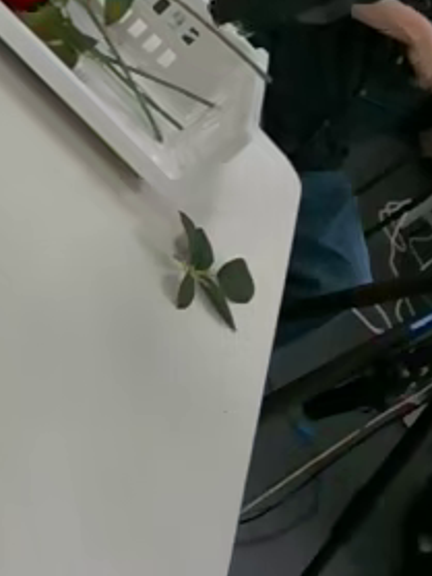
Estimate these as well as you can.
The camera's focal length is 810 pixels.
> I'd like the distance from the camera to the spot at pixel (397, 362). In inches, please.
Depth: 54.1 in.
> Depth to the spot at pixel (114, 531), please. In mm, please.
Its depth is about 518 mm.
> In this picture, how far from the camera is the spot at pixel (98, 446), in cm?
Close to 54.5 cm.
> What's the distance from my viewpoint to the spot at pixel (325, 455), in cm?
Around 143.0 cm.
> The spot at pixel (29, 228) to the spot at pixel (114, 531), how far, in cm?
roughly 22.8 cm
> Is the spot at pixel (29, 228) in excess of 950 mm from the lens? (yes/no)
no
